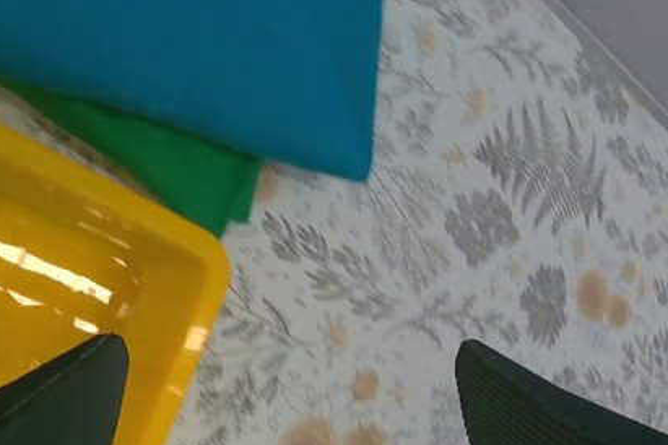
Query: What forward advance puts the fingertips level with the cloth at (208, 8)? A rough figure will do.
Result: 19 centimetres
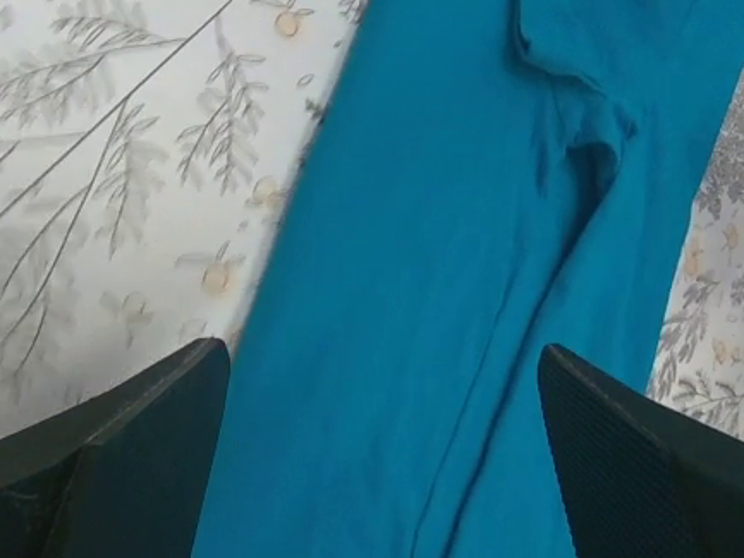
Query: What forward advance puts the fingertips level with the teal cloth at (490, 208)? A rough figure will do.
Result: 11 centimetres
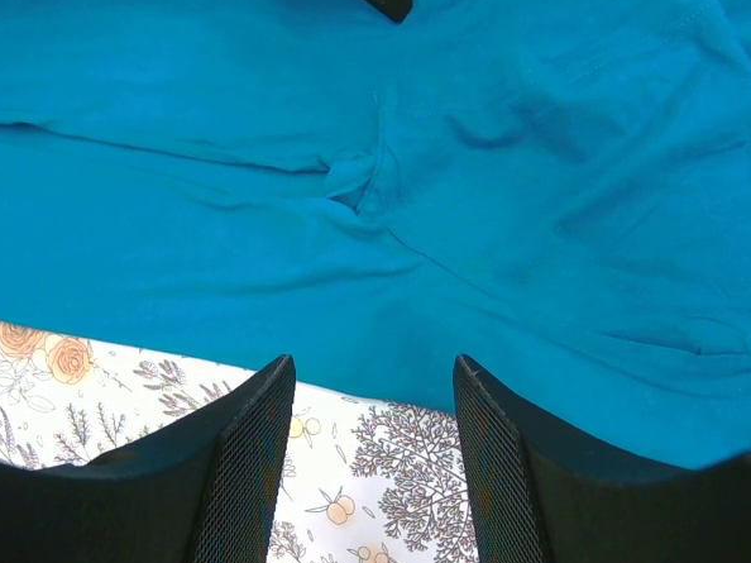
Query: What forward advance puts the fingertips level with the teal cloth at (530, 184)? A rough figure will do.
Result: 11 centimetres
